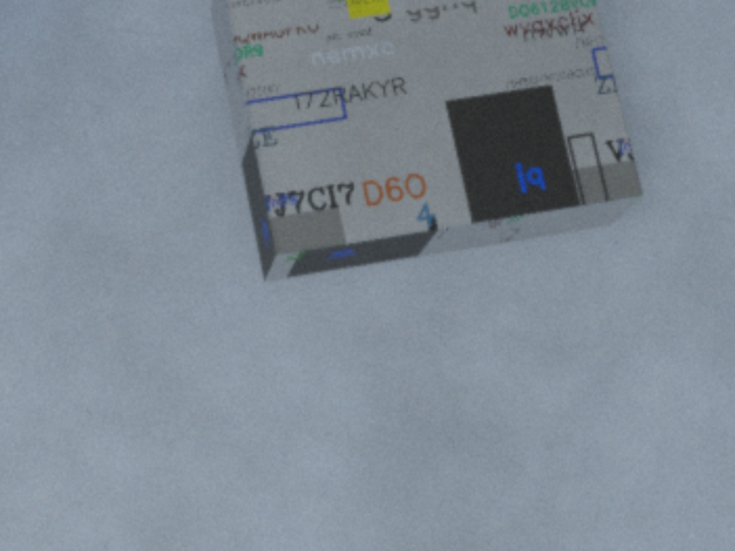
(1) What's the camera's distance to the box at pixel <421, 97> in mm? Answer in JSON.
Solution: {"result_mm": 436}
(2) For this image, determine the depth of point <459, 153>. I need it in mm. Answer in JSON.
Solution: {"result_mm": 434}
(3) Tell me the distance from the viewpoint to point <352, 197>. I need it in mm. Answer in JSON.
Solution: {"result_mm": 428}
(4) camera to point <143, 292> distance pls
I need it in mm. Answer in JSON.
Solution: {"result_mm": 443}
